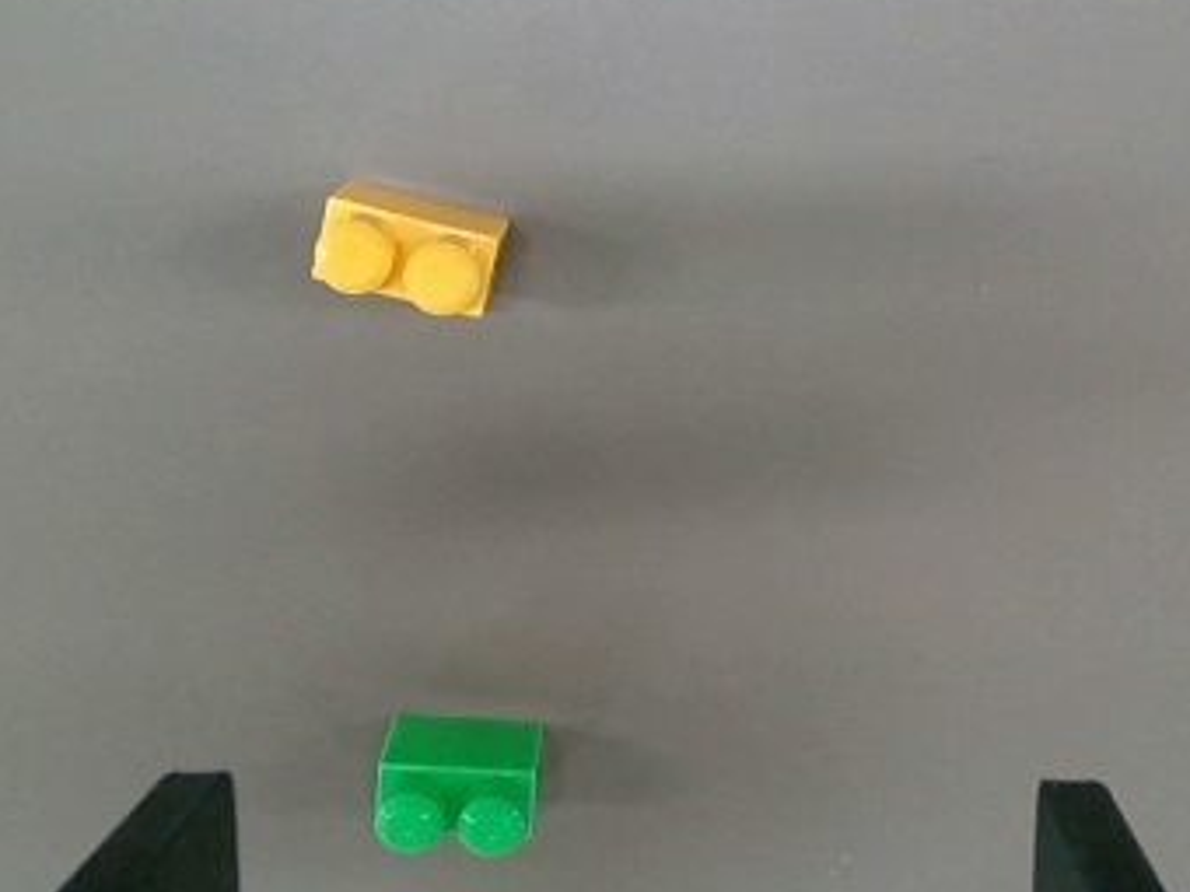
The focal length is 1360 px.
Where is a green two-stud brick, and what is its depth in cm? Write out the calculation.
Location: (456, 774)
Edges: (380, 781), (537, 791)
Apparent span = sqrt((537 - 380)^2 + (791 - 781)^2) = 157 px
Physical span ≈ 6.2 cm
Distance = focal length * physical span / apparent span = 1360 * 6.2 / 157 = 53.7 cm
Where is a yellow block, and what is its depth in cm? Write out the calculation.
Location: (425, 250)
Edges: (323, 229), (493, 270)
Apparent span = sqrt((493 - 323)^2 + (270 - 229)^2) = 175 px
Physical span ≈ 6.0 cm
Distance = focal length * physical span / apparent span = 1360 * 6.0 / 175 = 46.6 cm
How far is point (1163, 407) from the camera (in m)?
0.56
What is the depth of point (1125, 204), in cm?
53.9
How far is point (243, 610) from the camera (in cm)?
55.6
